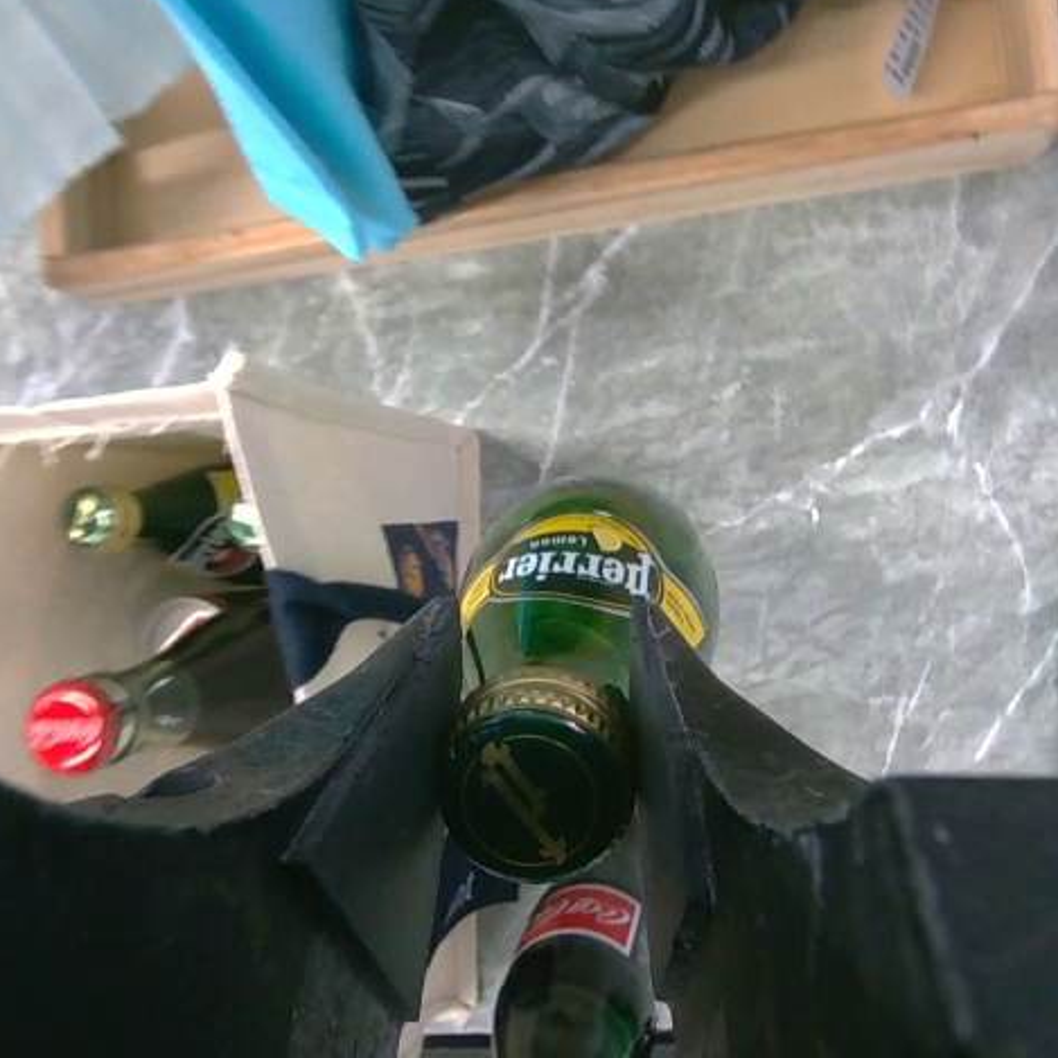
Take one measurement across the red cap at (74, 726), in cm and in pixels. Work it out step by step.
Physical size ≈ 2.7 cm
Opposite edges: (28, 726), (118, 726)
Size in the image = 118 − 28 = 90 px
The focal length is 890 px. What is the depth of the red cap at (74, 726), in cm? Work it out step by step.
Distance from the camera = focal length × physical size ÷ size in the image = 890 × 2.7 ÷ 90 = 26.7 cm
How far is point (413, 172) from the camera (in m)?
0.379
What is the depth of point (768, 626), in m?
0.495
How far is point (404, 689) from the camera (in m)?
0.098
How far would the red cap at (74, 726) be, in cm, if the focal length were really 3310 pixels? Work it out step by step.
Distance from the camera = focal length × physical size ÷ size in the image = 3310 × 2.7 ÷ 90 = 99.3 cm
